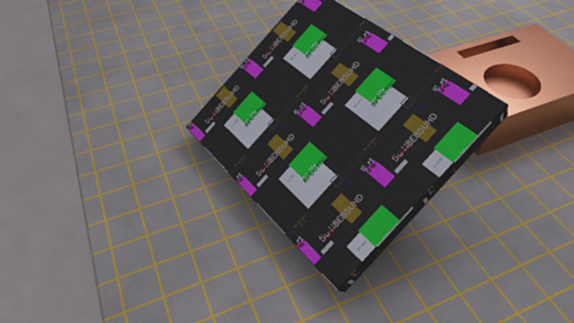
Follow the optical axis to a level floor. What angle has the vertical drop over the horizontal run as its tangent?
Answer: 49°
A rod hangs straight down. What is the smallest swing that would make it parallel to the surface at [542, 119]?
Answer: 0°
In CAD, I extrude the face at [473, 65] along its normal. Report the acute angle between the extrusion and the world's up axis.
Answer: 0°
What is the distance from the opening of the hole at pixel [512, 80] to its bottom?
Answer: 1.2 centimeters
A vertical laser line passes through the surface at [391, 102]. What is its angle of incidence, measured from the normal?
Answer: 31°
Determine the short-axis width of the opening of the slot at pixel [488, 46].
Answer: 1.0 centimeters
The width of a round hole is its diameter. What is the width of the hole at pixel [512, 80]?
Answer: 4.1 centimeters
